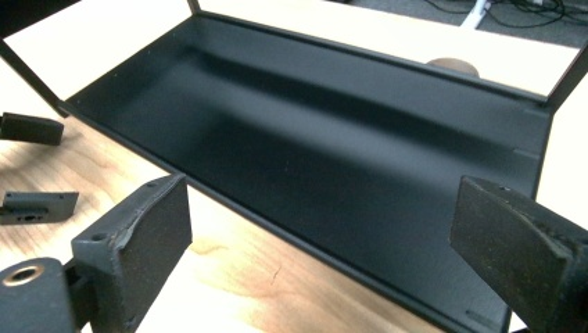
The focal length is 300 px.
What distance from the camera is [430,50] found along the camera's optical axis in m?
0.288

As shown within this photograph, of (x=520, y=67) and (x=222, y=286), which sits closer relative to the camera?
(x=222, y=286)

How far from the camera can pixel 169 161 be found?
0.222 metres

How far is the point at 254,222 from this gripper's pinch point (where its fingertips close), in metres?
0.091

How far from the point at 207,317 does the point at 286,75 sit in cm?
19.6

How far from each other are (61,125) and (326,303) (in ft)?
0.832

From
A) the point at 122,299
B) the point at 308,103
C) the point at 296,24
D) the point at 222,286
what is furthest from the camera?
the point at 296,24

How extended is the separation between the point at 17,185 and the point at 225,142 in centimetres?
16.7

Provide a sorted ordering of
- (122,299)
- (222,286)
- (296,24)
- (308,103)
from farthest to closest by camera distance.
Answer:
(296,24), (308,103), (222,286), (122,299)

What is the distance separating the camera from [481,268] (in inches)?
3.28

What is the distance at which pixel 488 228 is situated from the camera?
80 mm

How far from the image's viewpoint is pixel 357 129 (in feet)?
0.727

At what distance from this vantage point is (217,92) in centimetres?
26.2

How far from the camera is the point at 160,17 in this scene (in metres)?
0.388

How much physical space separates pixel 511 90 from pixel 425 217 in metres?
0.126

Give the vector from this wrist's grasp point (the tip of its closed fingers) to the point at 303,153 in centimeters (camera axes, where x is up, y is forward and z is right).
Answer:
(1.6, 10.3, -0.2)

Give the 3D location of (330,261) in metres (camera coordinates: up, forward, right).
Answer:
(-0.054, 0.171, 0.021)

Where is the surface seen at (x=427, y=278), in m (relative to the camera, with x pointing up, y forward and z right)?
(-0.061, 0.162, 0.073)

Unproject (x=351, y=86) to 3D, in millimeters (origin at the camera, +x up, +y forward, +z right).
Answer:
(66, 249, 48)

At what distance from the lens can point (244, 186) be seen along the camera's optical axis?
0.204 meters

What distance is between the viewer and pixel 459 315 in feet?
0.499

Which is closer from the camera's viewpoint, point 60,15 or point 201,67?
point 201,67

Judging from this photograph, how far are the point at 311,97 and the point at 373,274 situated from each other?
0.144 m

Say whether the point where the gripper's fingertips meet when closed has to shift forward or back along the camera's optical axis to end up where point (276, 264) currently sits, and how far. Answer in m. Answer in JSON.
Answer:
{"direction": "forward", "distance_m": 0.065}

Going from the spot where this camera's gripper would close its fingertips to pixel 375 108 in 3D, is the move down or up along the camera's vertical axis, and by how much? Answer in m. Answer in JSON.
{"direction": "up", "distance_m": 0.051}

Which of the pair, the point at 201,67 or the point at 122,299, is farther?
the point at 201,67

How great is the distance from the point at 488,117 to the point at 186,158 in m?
0.222
